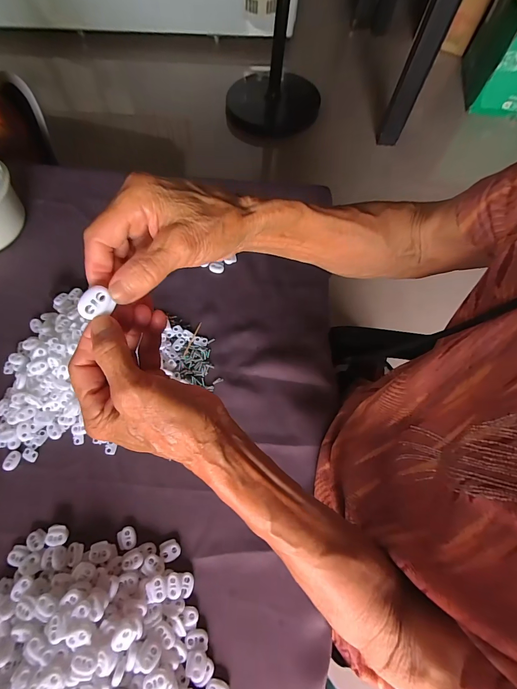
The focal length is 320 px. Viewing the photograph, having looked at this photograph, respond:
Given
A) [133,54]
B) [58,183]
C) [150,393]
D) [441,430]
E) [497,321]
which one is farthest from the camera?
[133,54]

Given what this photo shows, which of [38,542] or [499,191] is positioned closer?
[499,191]

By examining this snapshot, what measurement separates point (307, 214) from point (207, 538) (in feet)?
1.074

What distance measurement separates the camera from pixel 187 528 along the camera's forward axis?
0.330m

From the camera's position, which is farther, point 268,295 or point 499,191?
point 268,295

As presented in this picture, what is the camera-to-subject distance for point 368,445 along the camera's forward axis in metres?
0.341

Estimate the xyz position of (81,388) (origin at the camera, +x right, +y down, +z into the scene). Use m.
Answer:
(-0.112, 0.028, 0.188)

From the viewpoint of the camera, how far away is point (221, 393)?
0.406 m

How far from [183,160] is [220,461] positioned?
8.149 ft

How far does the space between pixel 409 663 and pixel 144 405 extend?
236 mm

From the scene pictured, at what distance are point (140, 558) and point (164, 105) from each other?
2.305m

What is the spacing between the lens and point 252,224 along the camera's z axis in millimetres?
225

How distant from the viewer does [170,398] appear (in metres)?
0.181

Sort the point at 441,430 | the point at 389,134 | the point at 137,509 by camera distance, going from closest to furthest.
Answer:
the point at 441,430 → the point at 137,509 → the point at 389,134

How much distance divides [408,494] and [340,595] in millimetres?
98

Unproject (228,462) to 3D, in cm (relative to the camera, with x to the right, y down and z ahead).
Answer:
(-2.1, 7.6, 19.8)

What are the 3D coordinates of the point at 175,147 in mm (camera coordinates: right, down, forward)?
(-572, -1272, 2162)

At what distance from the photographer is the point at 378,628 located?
8.53 inches

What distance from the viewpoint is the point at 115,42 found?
1.630 meters

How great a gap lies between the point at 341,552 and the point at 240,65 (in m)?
2.193

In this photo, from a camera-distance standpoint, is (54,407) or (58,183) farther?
(58,183)

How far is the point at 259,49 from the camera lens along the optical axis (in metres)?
1.720

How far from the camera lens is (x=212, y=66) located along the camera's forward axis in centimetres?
174.6
